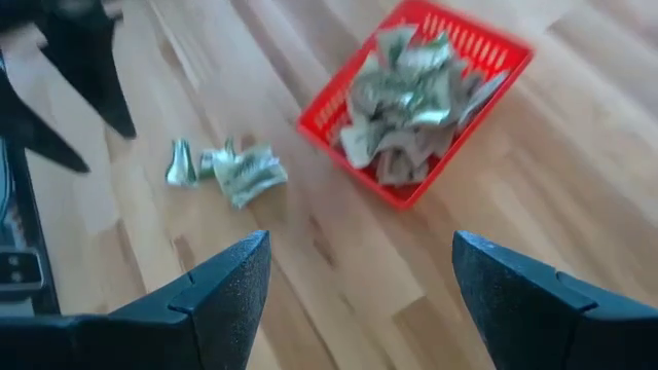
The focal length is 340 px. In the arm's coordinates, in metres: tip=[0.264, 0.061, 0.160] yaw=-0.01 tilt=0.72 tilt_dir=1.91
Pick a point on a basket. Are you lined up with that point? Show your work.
Basket: at (329, 134)
Where the gripper would land if lowered straight down: (413, 273)
Offset right in the image ≈ -0.062 m
Offset up in the image ≈ 0.119 m
Image right, in the arm's axes = (cos(yaw), sin(yaw)) = (cos(-0.01), sin(-0.01)) = (1.000, -0.010)
Image up, in the arm's axes = (-sin(yaw), cos(yaw)) = (0.010, 1.000)
Move = offset right × image right + offset up × image up = -0.062 × (1.000, -0.010) + 0.119 × (0.010, 1.000) = (-0.061, 0.120) m
Goal = tip + move = (0.264, 0.061) + (-0.061, 0.120) = (0.203, 0.181) m
Distance to move = √((-0.061)² + 0.120²) = 0.135 m
Lined up (within 0.02 m)? 0.135 ≥ 0.02, so no
